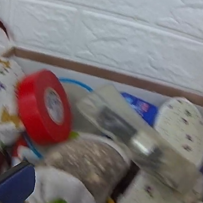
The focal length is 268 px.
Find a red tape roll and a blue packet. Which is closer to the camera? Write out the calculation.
Red tape roll: pixel (45, 107), depth ≈ 23.7 cm
Blue packet: pixel (141, 107), depth ≈ 30.9 cm
Compare the depths: 23.7 < 30.9
Closer: red tape roll
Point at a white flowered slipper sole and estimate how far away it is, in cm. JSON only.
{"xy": [182, 129], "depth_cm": 31.9}
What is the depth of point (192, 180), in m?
0.254
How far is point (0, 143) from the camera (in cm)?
23.1
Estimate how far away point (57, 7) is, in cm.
33.6
